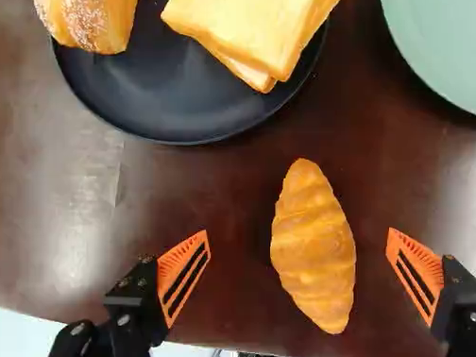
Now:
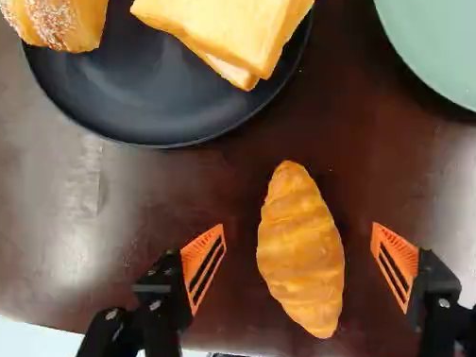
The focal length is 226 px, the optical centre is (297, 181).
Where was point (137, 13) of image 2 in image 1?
[166, 19]
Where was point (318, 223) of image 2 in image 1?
[332, 217]
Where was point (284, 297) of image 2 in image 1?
[296, 290]
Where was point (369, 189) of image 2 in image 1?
[379, 188]
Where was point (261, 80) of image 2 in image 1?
[278, 83]
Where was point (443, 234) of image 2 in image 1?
[450, 234]
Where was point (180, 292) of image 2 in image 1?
on the gripper
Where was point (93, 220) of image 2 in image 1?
[110, 214]
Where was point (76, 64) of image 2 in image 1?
[103, 65]
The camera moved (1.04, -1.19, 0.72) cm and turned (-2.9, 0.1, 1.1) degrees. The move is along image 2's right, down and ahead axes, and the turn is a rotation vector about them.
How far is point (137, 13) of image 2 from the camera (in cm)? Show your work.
Same point in image 1: (166, 19)
Lens distortion: small
Without the rotation = (166, 19) rotated by (2.9, -0.1, -1.1) degrees = (157, 4)
Parallax in x = 157 - 137 = 20 px
Pixels from centre = 157 - 297 = -140 px
Depth = (focal length * move right - pixels from centre * move ahead) / parallax = (226 * 1.04 - (-140) * 0.72) / 20 = (235.04 - (-100.8)) / 20 = 335.84 / 20 = 16.8 cm
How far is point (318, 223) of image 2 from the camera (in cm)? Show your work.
Same point in image 1: (332, 217)
Lens distortion: small
Without the rotation = (332, 217) rotated by (2.9, -0.1, -1.1) degrees = (332, 205)
Parallax in y = 205 - 223 = -18 px
Pixels from centre = 205 - 181 = 24 px
Depth = (focal length * move down - pixels from centre * move ahead) / parallax = (226 * (-1.19) - 24 * 0.72) / (-18) = (-268.94 - 17.28) / (-18) = -286.22 / (-18) = 15.9 cm
